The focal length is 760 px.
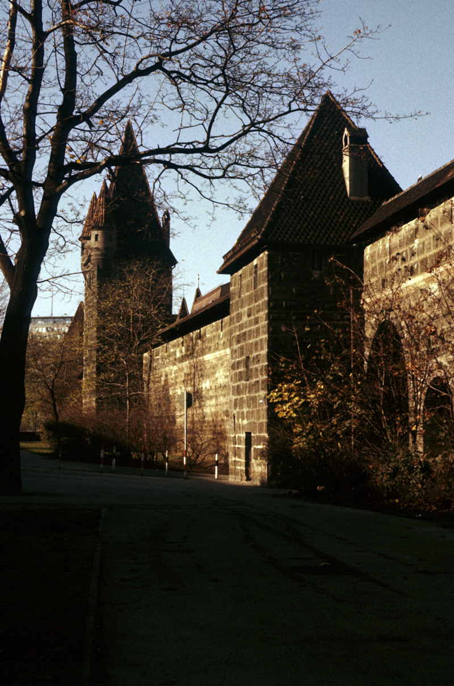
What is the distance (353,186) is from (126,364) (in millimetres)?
18177

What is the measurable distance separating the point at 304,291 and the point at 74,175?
805 cm

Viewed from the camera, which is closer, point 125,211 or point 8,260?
point 8,260

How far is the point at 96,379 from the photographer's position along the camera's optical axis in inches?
1502

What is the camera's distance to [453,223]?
521 inches

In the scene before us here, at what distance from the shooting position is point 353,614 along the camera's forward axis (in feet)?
15.1

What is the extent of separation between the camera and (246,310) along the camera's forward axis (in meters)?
20.7

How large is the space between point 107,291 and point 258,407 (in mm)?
22013

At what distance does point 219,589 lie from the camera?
17.4ft

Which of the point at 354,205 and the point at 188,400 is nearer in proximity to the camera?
the point at 354,205

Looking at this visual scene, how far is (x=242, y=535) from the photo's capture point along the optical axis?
8.12 meters

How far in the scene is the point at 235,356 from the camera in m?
21.6

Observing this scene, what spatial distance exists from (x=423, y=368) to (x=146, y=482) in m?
8.42

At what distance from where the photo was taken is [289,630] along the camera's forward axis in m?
4.21

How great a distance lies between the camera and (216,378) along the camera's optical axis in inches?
1038

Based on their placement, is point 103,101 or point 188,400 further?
point 188,400

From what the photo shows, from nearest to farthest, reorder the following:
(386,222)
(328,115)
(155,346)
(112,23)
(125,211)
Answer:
(112,23) < (386,222) < (328,115) < (155,346) < (125,211)

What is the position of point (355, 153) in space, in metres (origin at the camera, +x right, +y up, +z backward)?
(3.16, 4.65, -18.55)

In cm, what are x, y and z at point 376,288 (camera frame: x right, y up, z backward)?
(308, 112, -1555)

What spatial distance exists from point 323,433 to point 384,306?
2724 mm

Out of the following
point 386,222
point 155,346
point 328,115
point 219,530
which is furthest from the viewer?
point 155,346

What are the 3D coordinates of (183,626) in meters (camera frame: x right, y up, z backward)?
(-0.25, -1.61, -4.30)

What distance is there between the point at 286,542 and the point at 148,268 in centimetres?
3205
